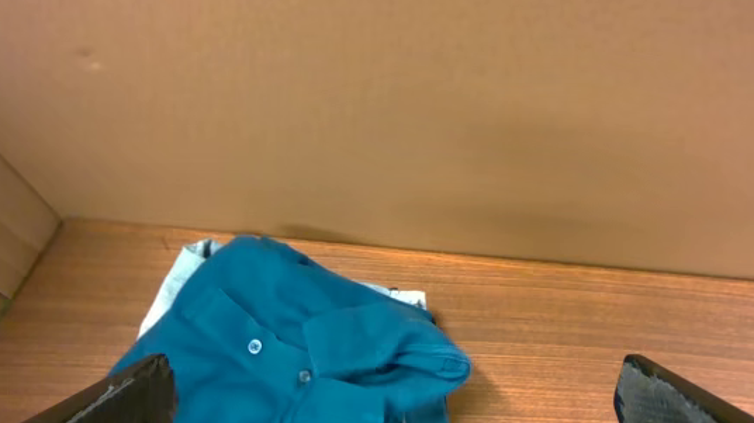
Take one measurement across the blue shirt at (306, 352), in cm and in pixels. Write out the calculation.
True size: about 27.3 cm
Edge pixels: (127, 352), (462, 352)
Size in the image = 462 - 127 = 335 px
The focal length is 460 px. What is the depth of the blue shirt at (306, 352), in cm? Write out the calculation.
Depth = focal length * true size / size in the image = 460 * 27.3 / 335 = 37.5 cm
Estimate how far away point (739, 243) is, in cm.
46.8
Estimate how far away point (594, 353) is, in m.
0.473
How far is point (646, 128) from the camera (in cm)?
35.5
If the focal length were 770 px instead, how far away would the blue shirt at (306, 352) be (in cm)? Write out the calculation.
Depth = focal length * true size / size in the image = 770 * 27.3 / 335 = 62.7 cm
